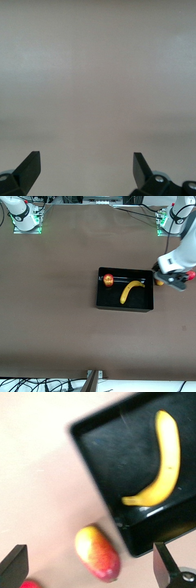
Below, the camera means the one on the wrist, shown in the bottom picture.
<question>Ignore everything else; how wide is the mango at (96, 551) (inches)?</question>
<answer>About 2.5in, judging by the image.</answer>
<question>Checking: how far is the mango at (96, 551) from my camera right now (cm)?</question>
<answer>39.7cm.</answer>
